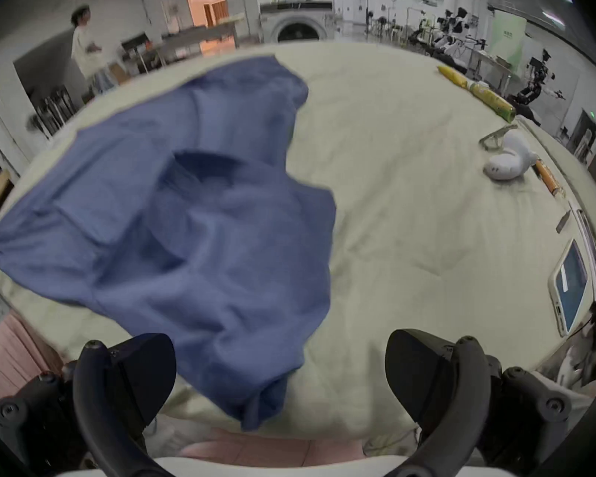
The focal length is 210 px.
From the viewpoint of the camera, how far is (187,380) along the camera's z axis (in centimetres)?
10.5

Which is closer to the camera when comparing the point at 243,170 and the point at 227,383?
the point at 227,383

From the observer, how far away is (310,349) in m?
0.11

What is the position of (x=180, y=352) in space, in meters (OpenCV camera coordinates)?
(-0.073, 0.074, 0.108)

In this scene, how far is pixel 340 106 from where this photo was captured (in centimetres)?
26.4

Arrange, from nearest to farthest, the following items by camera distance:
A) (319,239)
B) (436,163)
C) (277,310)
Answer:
(277,310), (319,239), (436,163)

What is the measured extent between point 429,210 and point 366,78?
0.35 meters

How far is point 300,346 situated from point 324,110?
0.932 feet

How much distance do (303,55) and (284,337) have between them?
2.240 feet

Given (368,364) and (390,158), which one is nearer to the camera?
(368,364)

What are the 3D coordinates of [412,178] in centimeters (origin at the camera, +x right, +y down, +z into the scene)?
(11.6, -5.9, 18.7)

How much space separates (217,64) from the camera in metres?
0.48

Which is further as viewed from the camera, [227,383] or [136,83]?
[136,83]

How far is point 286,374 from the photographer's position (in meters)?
0.11

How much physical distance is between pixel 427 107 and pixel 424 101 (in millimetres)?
29

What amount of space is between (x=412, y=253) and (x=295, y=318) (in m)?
0.11

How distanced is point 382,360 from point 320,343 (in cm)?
4.2

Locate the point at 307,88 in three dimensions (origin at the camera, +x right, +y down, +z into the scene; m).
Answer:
(0.021, -0.252, 0.297)

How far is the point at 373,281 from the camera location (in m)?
0.14

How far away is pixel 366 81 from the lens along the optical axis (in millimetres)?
324

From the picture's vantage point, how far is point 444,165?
0.20 meters

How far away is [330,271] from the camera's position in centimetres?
14.4

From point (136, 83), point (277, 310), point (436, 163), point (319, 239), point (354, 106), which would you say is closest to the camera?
point (277, 310)
